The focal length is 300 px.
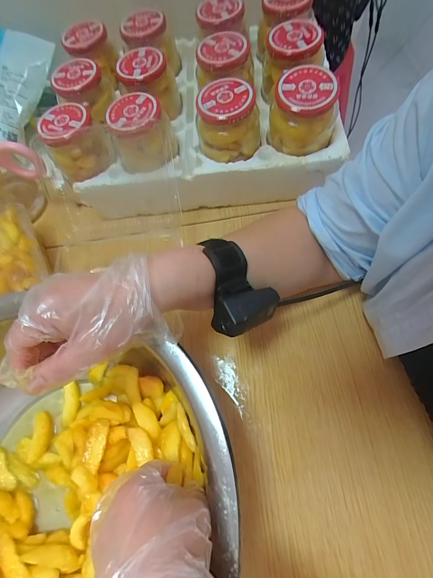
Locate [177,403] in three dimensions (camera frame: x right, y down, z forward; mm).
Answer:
(-40, 119, 313)

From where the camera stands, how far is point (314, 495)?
0.31m

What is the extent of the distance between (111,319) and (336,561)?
1.031ft

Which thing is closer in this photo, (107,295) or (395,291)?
(107,295)

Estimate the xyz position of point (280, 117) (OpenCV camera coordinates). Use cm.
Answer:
(7.8, -20.9, 36.7)

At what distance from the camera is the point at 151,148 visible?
38.4 cm

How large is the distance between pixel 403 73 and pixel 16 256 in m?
1.38

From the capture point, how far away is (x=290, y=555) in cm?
29.7

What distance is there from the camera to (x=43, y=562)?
29.4cm

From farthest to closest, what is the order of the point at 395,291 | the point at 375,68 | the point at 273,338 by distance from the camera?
the point at 375,68 → the point at 273,338 → the point at 395,291

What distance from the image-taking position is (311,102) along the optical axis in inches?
13.31

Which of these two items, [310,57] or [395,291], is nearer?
[395,291]

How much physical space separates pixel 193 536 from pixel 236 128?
395mm

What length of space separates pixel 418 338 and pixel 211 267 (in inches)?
7.69

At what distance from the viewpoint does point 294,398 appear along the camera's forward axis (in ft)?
1.13

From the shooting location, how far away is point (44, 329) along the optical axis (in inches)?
8.85

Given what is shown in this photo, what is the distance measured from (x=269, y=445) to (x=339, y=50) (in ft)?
3.42

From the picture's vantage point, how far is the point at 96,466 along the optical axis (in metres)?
0.32

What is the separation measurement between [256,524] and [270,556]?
0.03 meters

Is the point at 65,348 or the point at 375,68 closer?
the point at 65,348

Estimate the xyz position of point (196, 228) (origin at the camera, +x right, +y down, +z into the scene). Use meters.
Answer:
(-0.030, -0.092, 0.455)

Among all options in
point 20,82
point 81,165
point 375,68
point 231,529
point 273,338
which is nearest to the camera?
point 231,529

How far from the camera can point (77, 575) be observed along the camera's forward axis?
0.30 meters
